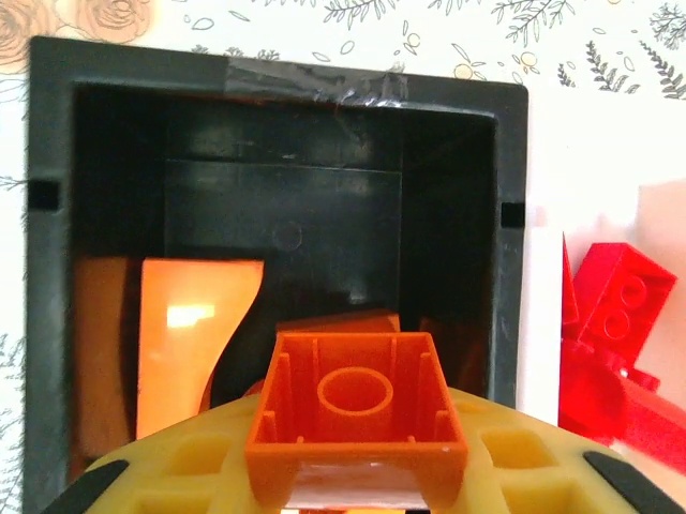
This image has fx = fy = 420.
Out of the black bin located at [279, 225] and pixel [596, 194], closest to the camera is the black bin located at [279, 225].
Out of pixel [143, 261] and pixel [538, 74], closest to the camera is pixel [143, 261].
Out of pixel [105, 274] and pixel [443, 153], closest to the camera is pixel [105, 274].
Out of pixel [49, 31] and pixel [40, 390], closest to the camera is pixel [40, 390].
